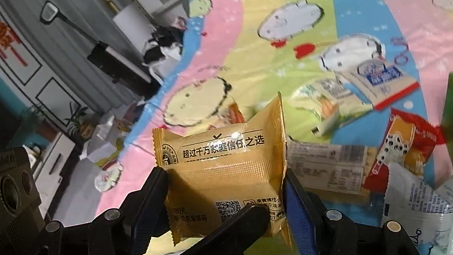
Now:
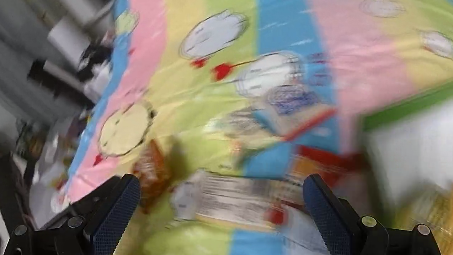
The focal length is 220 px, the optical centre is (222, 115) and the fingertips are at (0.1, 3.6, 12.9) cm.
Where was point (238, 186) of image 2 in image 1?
[329, 152]
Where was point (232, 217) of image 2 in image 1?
[321, 184]
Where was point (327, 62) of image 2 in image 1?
[406, 45]
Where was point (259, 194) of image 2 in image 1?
[353, 160]
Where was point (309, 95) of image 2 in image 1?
[394, 71]
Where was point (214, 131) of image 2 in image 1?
[305, 97]
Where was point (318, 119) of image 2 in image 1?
[405, 92]
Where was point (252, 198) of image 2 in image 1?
[344, 164]
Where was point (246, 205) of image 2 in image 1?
[338, 171]
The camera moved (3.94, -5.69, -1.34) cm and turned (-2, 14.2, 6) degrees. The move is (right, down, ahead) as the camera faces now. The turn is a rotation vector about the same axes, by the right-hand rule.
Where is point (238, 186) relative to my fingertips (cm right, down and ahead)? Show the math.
In image 1: (329, 152)
Lens distortion: noticeable, but triangulation still works here
With the camera's turn undone = (329, 152) rotated by (2, -14.2, -6) degrees = (270, 134)
Parallax in y = 134 - 186 = -52 px
Pixels from centre = 134 - 115 = 19 px
Depth = (focal length · move down - pixels from centre · move ahead) / parallax = (220 · (-5.69) - 19 · (-1.34)) / (-52) = (-1251.8 - (-25.46)) / (-52) = -1226.34 / (-52) = 23.6 cm
Right of the camera ≈ 1.8 cm
Down from the camera ≈ 7.9 cm
Offset = (right, down, depth) - fingertips = (1.8, 7.9, 23.6) - (0.1, 3.6, 12.9) = (1.7, 4.3, 10.7) cm
Between the fingers? no
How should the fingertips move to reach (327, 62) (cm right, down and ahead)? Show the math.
In image 1: (406, 45)
Lens distortion: too large to triangulate
Estimated depth ≈ 29.0 cm
Right of the camera ≈ 15.4 cm
Down from the camera ≈ -7.7 cm
Offset = (right, down, depth) - fingertips = (15.4, -7.7, 29.0) - (0.1, 3.6, 12.9) = (15.3, -11.3, 16.1) cm
Between the fingers? no
